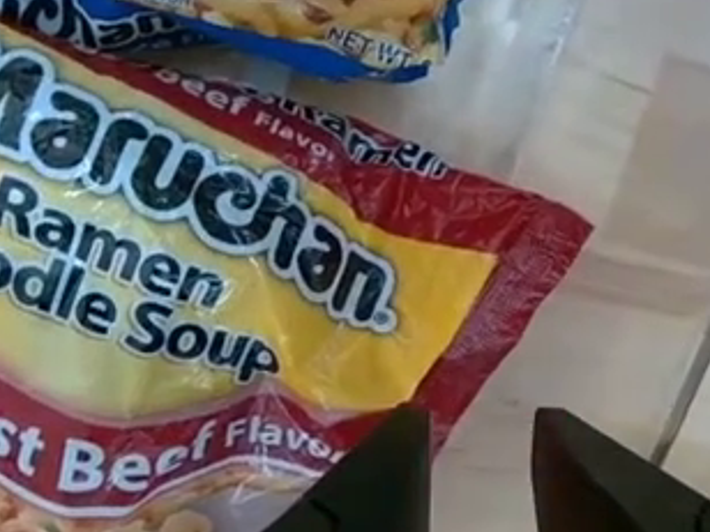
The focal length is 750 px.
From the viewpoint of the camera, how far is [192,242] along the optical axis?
0.402 feet

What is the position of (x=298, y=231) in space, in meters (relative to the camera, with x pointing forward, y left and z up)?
(0.127, 0.009, 0.006)

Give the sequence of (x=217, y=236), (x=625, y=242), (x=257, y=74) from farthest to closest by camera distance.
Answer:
(x=625, y=242) > (x=257, y=74) > (x=217, y=236)

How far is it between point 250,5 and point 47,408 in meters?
0.07

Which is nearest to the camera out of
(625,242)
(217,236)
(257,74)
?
(217,236)

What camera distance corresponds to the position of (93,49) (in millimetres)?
124

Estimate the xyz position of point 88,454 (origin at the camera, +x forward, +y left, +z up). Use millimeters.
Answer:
(125, 43, -31)

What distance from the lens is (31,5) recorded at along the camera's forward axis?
0.397ft

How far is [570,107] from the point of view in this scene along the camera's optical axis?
0.17m

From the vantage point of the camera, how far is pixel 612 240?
17.6 cm

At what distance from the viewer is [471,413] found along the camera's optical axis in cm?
18.4

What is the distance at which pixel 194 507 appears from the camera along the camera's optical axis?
13.3cm

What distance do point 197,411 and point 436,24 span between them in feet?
0.25

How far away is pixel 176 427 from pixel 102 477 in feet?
0.05

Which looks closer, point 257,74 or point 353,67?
point 353,67

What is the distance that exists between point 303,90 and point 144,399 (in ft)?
0.25

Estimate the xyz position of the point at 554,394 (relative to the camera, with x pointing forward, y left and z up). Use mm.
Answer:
(184, -50, -33)

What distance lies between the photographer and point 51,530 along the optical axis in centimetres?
12.8

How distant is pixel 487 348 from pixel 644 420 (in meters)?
0.07

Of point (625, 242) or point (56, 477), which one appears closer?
point (56, 477)

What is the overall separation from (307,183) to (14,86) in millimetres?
46

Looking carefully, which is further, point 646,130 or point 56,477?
point 646,130

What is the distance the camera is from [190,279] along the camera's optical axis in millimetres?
123
